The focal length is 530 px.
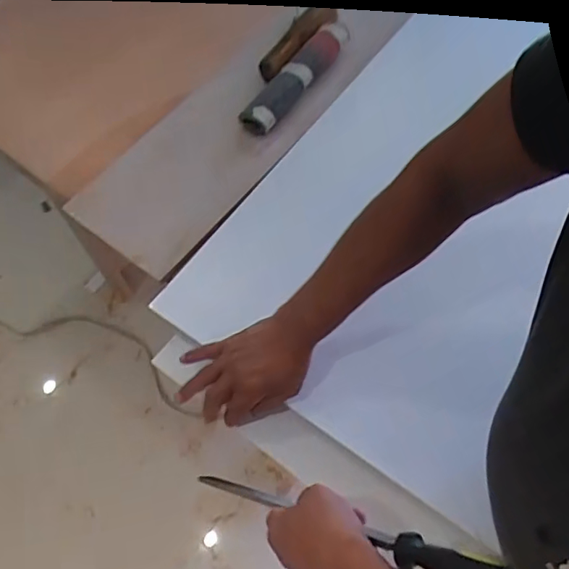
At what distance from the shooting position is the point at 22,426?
57.62 inches

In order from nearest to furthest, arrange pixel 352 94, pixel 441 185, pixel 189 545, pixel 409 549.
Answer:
pixel 409 549
pixel 441 185
pixel 352 94
pixel 189 545

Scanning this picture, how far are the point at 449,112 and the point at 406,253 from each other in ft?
1.909

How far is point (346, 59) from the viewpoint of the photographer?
0.920 meters

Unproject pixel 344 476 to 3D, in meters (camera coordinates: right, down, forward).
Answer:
(0.066, 0.213, 0.587)

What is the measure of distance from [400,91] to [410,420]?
0.592 meters

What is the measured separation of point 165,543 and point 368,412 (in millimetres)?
957

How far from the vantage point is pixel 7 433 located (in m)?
1.476

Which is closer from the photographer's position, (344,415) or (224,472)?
(344,415)

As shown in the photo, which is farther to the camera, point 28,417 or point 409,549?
point 28,417

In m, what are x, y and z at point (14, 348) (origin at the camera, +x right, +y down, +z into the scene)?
(-0.821, 0.195, 1.610)

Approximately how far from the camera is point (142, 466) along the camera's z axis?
1.433m

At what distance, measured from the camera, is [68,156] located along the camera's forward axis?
0.947 metres

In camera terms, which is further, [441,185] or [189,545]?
[189,545]

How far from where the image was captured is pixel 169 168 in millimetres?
825

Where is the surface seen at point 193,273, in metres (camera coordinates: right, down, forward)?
(-0.127, -0.016, 0.739)

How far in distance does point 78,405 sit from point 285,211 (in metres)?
0.993

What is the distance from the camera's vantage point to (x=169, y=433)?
1482 mm

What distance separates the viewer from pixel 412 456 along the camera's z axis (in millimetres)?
601

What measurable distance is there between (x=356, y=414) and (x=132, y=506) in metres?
0.998

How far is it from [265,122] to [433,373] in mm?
466

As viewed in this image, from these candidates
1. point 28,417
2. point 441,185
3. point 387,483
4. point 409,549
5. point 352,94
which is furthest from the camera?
point 28,417

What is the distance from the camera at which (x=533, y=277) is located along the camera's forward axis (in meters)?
0.640
